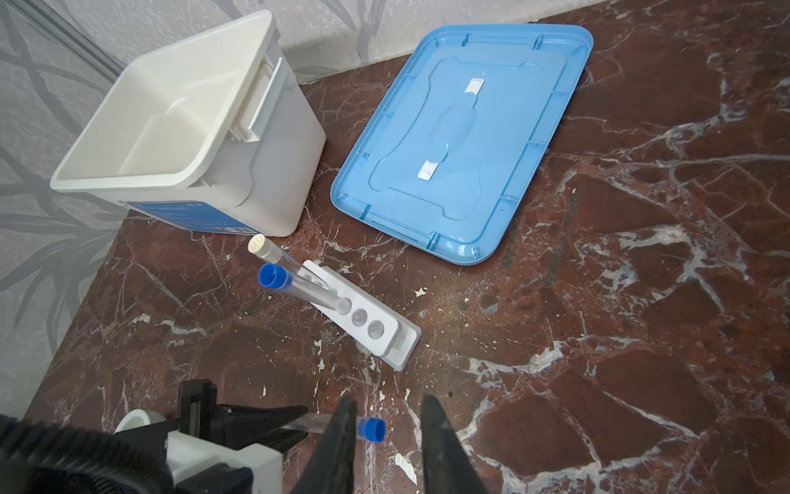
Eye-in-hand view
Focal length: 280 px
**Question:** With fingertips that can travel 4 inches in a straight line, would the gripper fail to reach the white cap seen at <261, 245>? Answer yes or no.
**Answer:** Yes

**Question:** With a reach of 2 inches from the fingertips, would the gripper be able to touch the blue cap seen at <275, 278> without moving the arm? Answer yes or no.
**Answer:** No

